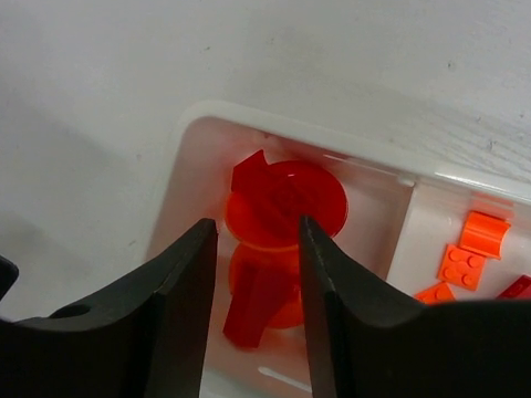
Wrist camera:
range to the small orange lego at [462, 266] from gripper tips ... 9.8 cm
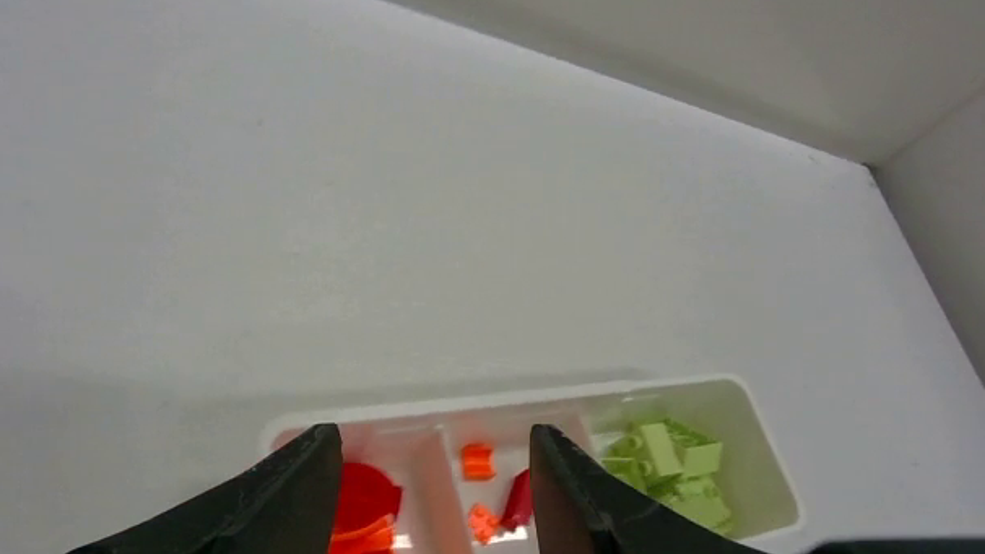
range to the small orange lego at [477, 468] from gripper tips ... 20.0 cm
